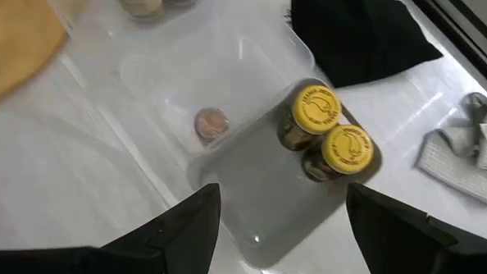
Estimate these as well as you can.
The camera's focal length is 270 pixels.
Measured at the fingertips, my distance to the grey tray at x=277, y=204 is 25 cm.
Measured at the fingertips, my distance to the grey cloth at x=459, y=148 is 41 cm.
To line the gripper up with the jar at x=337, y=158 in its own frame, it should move 6 cm right and 4 cm down.
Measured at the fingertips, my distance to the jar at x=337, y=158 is 17 cm.
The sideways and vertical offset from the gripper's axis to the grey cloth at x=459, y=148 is 29 cm right and 8 cm down.
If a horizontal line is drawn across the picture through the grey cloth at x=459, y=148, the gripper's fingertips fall below it.
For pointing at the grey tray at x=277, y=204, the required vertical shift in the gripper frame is down.
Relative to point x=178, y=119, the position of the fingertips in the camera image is lower.
